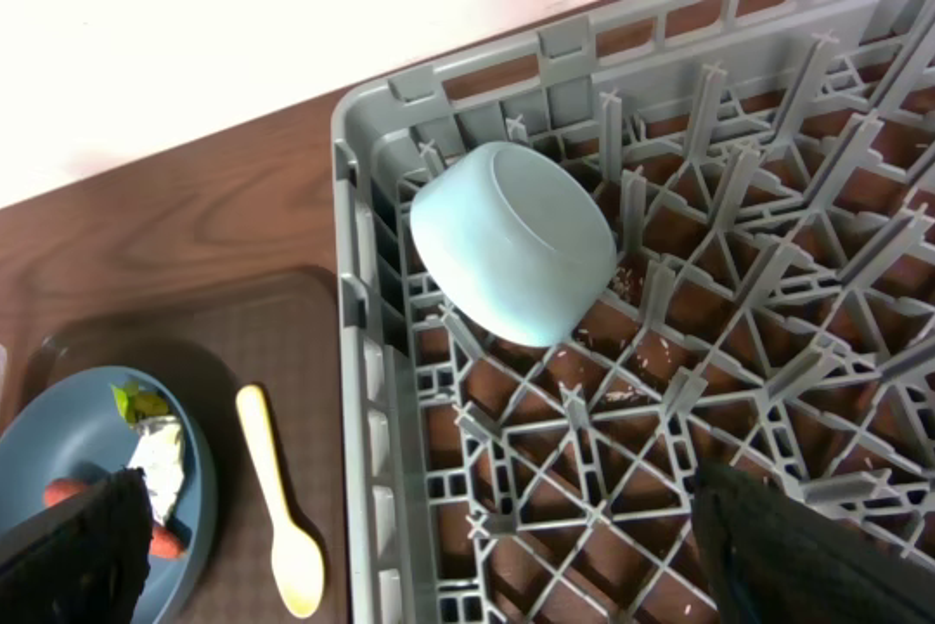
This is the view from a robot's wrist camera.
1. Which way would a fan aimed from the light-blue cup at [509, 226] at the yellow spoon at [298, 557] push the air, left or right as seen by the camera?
Left.
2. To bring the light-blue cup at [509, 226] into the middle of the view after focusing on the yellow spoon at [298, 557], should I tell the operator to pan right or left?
Right.
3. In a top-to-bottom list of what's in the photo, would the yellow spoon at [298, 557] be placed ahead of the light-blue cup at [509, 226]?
No.
